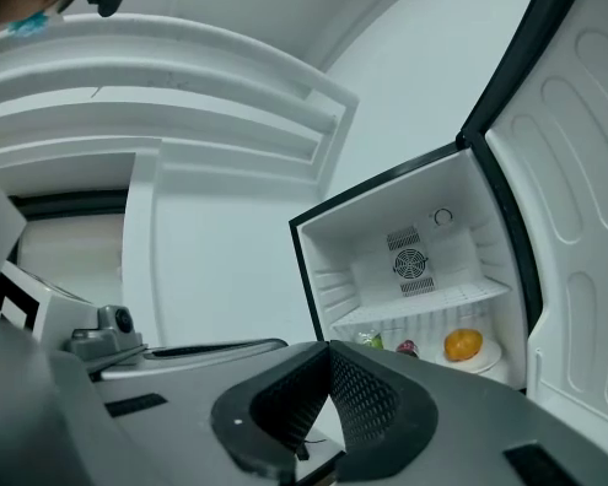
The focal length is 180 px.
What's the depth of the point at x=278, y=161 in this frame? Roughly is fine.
112cm
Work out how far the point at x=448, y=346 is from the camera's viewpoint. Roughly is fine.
29cm
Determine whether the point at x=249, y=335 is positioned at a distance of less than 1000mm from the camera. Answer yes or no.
yes
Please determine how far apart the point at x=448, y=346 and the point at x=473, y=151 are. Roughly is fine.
38cm
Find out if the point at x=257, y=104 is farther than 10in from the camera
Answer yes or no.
yes
